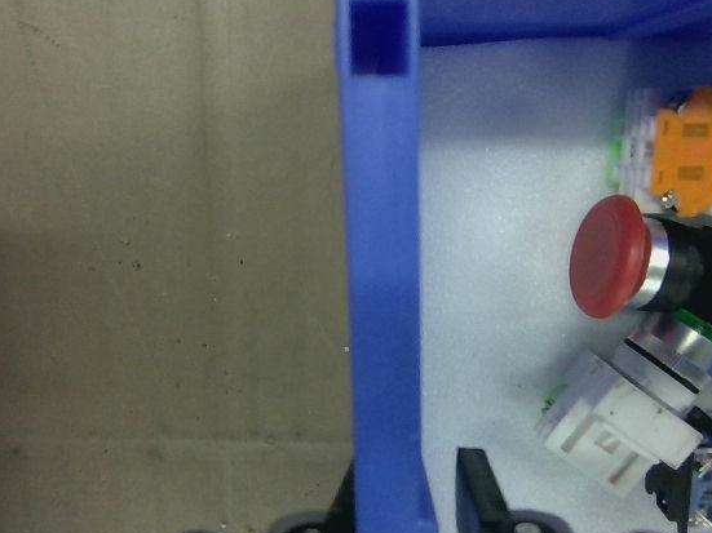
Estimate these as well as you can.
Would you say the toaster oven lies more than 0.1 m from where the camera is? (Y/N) I can't spot any toaster oven.
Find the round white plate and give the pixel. This image doesn't seem to have a round white plate in it.
